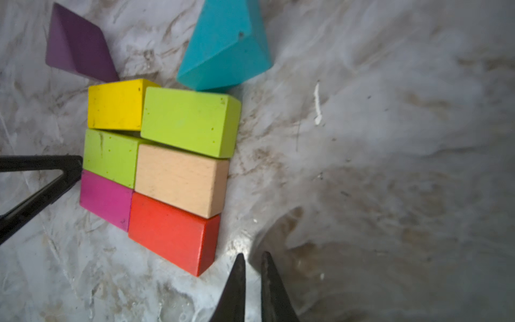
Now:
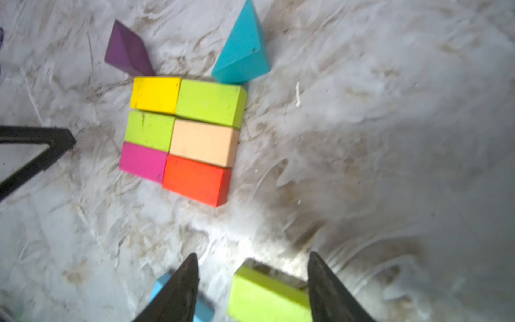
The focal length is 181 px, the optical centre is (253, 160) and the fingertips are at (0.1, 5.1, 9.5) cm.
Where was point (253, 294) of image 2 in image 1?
out of view
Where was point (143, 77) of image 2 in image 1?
[99, 85]
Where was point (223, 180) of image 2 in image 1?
[206, 237]
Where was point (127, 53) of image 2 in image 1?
[71, 52]
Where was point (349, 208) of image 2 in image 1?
[410, 300]
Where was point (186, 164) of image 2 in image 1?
[156, 209]
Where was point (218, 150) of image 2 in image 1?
[197, 193]
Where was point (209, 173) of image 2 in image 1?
[186, 226]
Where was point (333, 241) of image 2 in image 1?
out of view
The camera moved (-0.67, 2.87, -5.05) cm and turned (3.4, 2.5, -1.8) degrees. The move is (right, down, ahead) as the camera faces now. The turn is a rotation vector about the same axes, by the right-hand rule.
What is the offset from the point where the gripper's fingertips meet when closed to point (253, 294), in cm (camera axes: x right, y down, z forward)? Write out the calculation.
Match in image 1: out of view, so can't triangulate
Estimated depth ≈ 12.8 cm
Right of the camera ≈ 0.0 cm
Down from the camera ≈ 8.9 cm
Offset = (right, down, depth) - fingertips = (0.0, 8.9, 12.8) - (0.1, 5.1, 9.5) = (-0.1, 3.8, 3.3) cm
Would closing now pinch that exact spot? no
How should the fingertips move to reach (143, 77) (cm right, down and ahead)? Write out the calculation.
Match in image 1: (99, 85)
Lens distortion: small
Corrected for the turn = (99, 85) rotated by (-3.4, -2.5, 1.8) degrees = (91, 90)
Parallax in x = 91 - 143 = -52 px
Pixels from centre = 91 - 253 = -162 px
Depth = (focal length × move right - pixels from centre × move ahead) / parallax = (181 × (-0.67) - (-162) × (-5.05)) / (-52) = (-121.27 - 818.1) / (-52) = -939.37 / (-52) = 18.1 cm
Right of the camera ≈ -11.1 cm
Down from the camera ≈ -7.7 cm
Offset = (right, down, depth) - fingertips = (-11.1, -7.7, 18.1) - (0.1, 5.1, 9.5) = (-11.2, -12.8, 8.6) cm
Would closing now pinch that exact spot? no
